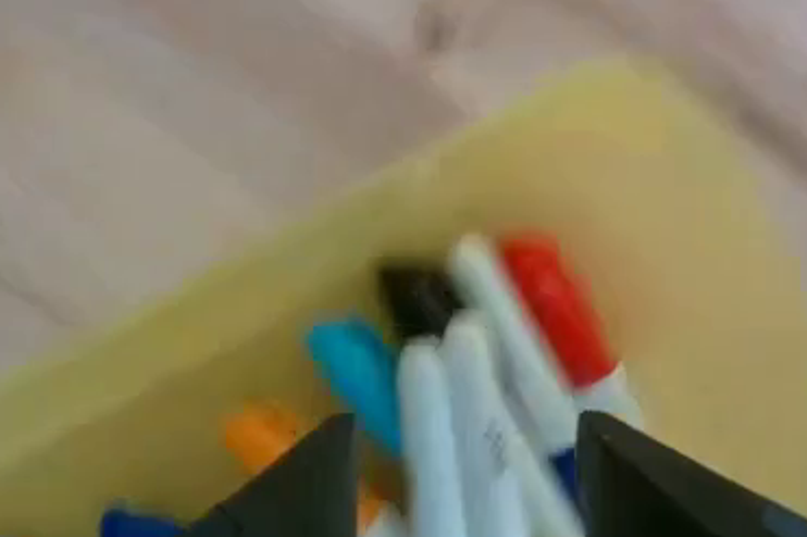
How far should the hand move laterally to line up with the blue-capped marker at column 353, row 355? Use a full sentence. Answer: Compared with the fingertips, the blue-capped marker at column 353, row 355 sits off to the side by 0.023 m to the left.
depth from camera for the blue-capped marker at column 353, row 355
Use a full sentence. Answer: The blue-capped marker at column 353, row 355 sits 0.151 m from the camera.
For the fingers to point straight at the yellow bin at column 603, row 164, how much horizontal and vertical travel is needed? Use a full sentence. Answer: The planar move that aligns the end effector with the yellow bin at column 603, row 164 is 0.036 m to the right and 0.034 m up.
How far in front of the tool tip does the yellow bin at column 603, row 164 sit along the gripper's pointing direction, ignoring sideways offset? Use a full sentence. Answer: Ignoring sideways offset, the yellow bin at column 603, row 164 is ahead of the fingertips along the gripper's pointing direction by 0.081 m.
